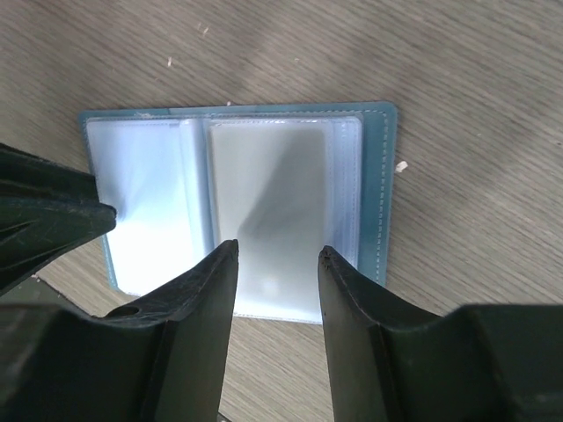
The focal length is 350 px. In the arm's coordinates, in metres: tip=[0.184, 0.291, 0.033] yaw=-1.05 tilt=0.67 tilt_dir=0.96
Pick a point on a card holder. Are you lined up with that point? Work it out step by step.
Card holder: pixel (290, 180)
Where the gripper would land if lowered vertically: (286, 240)
Offset right in the image ≈ 0.002 m
Offset up in the image ≈ 0.030 m
Image right, in the arm's axes = (cos(yaw), sin(yaw)) = (cos(-1.05), sin(-1.05)) = (0.498, -0.867)
Image up, in the arm's axes = (-sin(yaw), cos(yaw)) = (0.867, 0.498)
Move = offset right × image right + offset up × image up = 0.002 × (0.498, -0.867) + 0.030 × (0.867, 0.498) = (0.027, 0.013) m
Goal = tip + move = (0.184, 0.291) + (0.027, 0.013) = (0.211, 0.304) m
Distance to move = √(0.027² + 0.013²) = 0.030 m
Lined up (within 0.02 m)? 0.030 ≥ 0.02, so no
